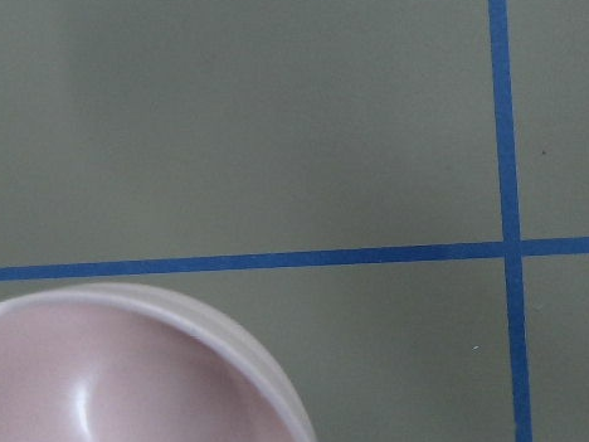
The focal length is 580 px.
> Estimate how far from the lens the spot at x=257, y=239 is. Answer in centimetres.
38.7 cm.
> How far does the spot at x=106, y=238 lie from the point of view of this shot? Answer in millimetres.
406 mm.
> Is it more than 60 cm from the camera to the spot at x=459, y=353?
Nope.
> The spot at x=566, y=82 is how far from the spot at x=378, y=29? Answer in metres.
0.114 m.
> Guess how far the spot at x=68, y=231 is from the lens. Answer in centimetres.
41.0 cm.
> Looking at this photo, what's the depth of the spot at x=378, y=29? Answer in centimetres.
35.4 cm.
